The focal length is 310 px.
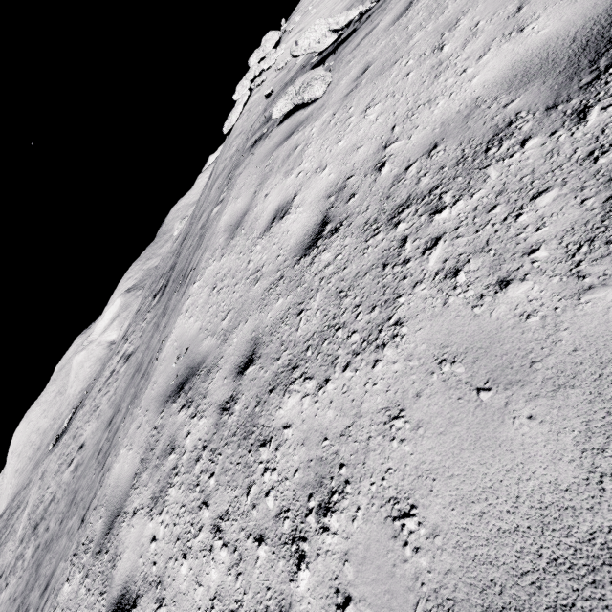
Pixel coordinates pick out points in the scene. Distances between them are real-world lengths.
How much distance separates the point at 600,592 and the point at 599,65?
7.65 feet

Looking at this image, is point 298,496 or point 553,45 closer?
point 298,496

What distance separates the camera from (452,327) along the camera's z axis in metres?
1.45

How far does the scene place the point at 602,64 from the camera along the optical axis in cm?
162

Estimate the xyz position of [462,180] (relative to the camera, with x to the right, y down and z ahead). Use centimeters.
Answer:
(99, -79, 193)

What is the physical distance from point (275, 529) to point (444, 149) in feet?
8.87

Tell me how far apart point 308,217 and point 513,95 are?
1.92 m

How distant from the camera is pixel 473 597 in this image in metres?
0.96

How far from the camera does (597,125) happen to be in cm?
146

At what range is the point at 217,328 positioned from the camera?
3.69 m

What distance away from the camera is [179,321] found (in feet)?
15.9

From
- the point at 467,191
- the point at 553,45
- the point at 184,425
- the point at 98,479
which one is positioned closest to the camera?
the point at 467,191

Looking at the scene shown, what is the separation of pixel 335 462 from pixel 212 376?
1879mm

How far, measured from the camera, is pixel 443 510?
112cm

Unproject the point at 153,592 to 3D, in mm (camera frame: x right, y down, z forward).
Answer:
(-1142, 2144, 2291)

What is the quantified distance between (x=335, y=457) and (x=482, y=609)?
76 cm

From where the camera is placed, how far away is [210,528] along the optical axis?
2.09 meters

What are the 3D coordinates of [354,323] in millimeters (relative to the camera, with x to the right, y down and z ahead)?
(310, 114, 1965)

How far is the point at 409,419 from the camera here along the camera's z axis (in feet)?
4.49

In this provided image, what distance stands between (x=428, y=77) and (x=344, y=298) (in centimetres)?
233

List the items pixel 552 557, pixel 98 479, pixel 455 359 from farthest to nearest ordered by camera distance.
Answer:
1. pixel 98 479
2. pixel 455 359
3. pixel 552 557

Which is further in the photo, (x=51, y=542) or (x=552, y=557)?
(x=51, y=542)

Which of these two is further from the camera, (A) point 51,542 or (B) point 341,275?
(A) point 51,542
